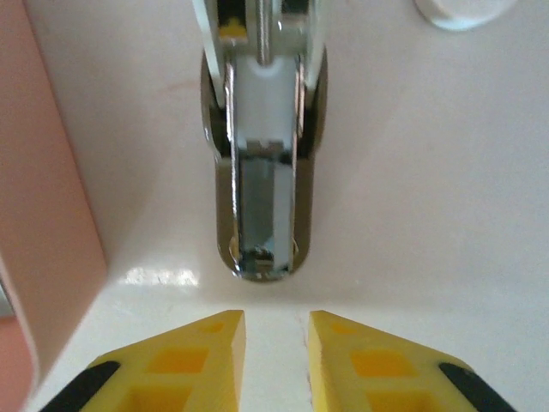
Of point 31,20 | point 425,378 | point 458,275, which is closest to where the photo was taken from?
point 425,378

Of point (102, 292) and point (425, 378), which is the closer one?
point (425, 378)

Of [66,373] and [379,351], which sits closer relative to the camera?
[379,351]

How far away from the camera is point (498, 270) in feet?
0.36

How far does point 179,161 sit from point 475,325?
113 mm

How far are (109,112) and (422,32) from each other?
9.1 cm

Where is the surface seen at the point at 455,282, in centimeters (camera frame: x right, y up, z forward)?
(6.1, -2.5, 11.1)

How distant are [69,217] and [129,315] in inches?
1.64

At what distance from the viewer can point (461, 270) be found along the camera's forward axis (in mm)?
110

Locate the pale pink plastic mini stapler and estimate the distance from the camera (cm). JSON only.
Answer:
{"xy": [264, 190], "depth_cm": 8.8}

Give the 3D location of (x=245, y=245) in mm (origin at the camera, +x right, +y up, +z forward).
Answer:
(-7, -11, 92)

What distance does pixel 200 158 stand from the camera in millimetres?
100

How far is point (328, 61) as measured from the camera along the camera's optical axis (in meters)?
0.09

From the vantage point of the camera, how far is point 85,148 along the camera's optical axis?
0.10 m

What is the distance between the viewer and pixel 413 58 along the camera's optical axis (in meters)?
0.09

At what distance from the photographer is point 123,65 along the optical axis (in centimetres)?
9.3

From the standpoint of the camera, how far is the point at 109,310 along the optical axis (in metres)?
0.11

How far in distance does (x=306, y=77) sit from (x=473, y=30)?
5.1 centimetres
